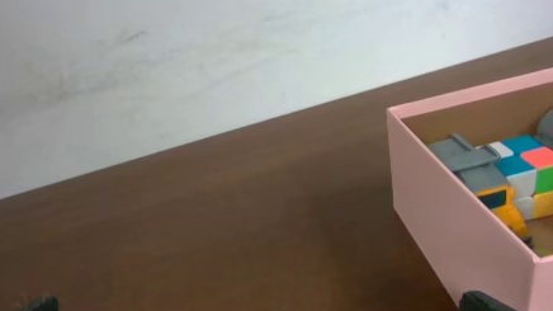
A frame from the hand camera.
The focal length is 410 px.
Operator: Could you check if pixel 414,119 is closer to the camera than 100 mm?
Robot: no
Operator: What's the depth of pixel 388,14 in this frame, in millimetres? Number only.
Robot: 610
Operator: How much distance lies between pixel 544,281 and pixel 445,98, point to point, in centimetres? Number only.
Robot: 19
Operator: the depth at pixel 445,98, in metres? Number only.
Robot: 0.34
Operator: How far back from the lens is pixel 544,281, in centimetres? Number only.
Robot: 18
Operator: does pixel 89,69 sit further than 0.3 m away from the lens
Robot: yes
